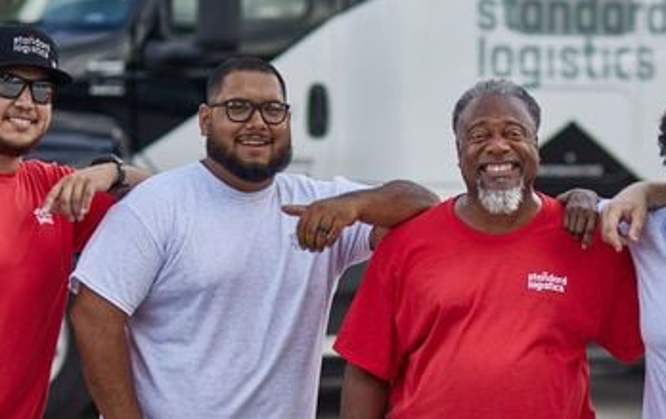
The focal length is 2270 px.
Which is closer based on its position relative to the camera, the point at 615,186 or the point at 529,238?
the point at 529,238

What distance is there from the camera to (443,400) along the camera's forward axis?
4766 mm

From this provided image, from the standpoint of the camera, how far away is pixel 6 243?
4.90 metres

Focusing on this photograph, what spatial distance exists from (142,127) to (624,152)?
2344 mm

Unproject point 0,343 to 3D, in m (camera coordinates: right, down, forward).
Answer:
(-0.71, 0.29, 4.88)

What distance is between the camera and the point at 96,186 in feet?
16.5

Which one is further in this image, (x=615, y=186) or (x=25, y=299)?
(x=615, y=186)

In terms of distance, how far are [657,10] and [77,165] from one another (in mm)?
2980

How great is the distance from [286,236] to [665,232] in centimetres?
83

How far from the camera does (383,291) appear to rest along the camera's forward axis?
16.0 feet

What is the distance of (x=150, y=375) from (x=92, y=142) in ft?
18.1

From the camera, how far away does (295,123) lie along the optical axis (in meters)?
10.6

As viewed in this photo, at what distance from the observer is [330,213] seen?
4.88 meters

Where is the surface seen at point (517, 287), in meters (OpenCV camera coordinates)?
(0.39, 0.17, 4.78)

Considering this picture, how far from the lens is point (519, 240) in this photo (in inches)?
190

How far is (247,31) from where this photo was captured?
10550 mm

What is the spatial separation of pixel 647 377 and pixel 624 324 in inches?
5.1

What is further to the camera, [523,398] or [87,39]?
[87,39]

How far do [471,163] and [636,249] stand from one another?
16.5 inches

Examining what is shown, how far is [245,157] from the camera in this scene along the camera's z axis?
4924 mm

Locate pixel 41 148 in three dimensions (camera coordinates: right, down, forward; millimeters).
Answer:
(-1297, -273, 10188)
